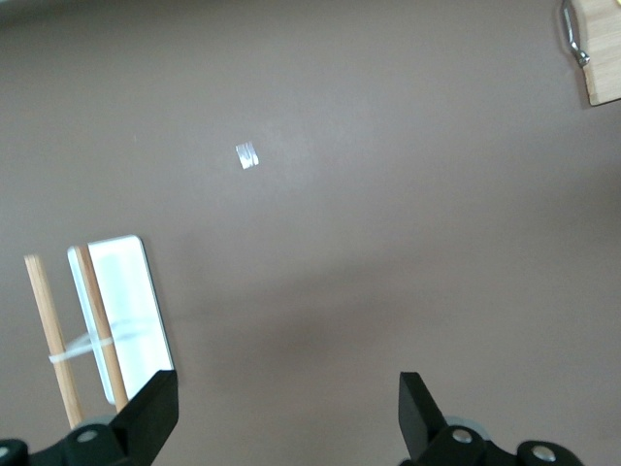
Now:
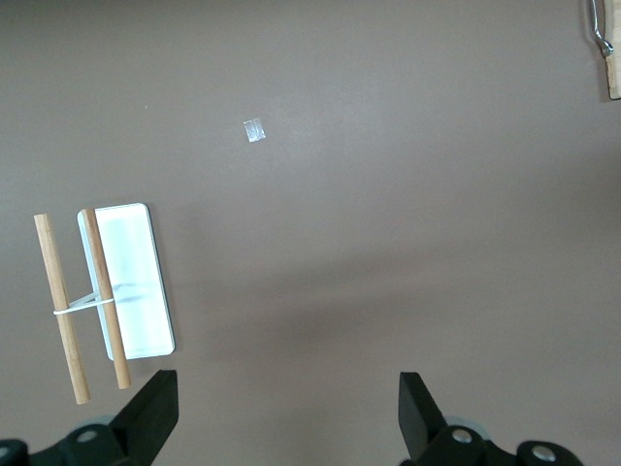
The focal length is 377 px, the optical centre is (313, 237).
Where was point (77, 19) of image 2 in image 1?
[60, 55]
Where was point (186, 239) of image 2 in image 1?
[183, 270]
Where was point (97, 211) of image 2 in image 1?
[90, 247]
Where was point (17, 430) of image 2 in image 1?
out of view
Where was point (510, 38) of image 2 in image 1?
[492, 52]
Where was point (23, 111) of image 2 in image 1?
[7, 149]
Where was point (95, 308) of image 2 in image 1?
[92, 351]
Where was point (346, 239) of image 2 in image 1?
[347, 258]
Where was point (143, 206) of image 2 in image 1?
[136, 238]
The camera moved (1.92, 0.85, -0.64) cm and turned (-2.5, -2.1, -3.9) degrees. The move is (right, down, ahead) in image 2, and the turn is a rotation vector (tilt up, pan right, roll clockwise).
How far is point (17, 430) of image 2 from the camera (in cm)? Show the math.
In image 1: out of view, so can't triangulate
Estimated depth ~ 61.1 cm
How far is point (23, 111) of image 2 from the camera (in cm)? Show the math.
In image 1: (7, 149)
Lens distortion: small
With the camera's turn undone = (7, 149) rotated by (2.5, 2.1, 3.9) degrees = (33, 114)
Shift in x = 33 - 23 = 10 px
Pixels from centre = 33 - 313 = -280 px
Depth = (focal length * move right - pixels from centre * move ahead) / shift = (377 * 1.92 - (-280) * (-0.64)) / 10 = (723.84 - 179.2) / 10 = 544.64 / 10 = 54.5 cm
